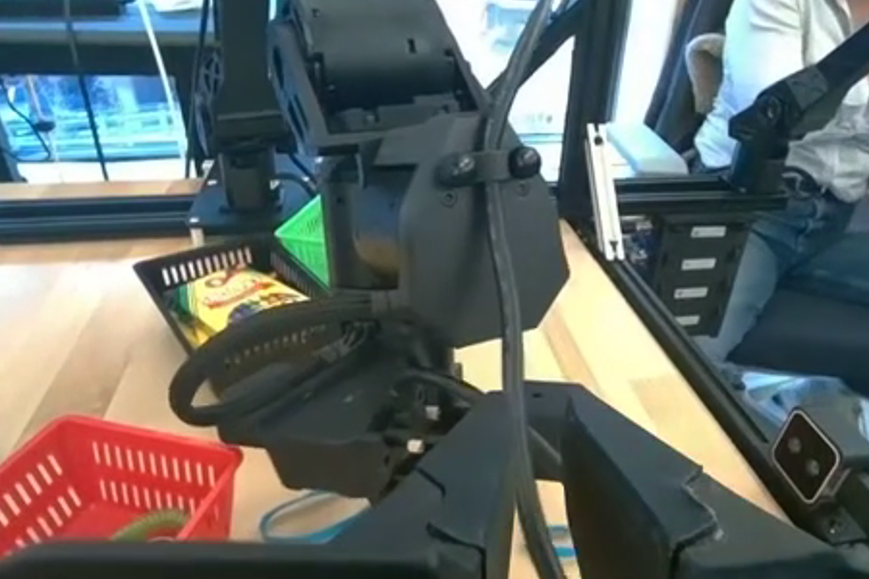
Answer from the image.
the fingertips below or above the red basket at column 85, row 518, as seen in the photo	above
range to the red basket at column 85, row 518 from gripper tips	347 millimetres
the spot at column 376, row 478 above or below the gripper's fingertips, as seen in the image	below
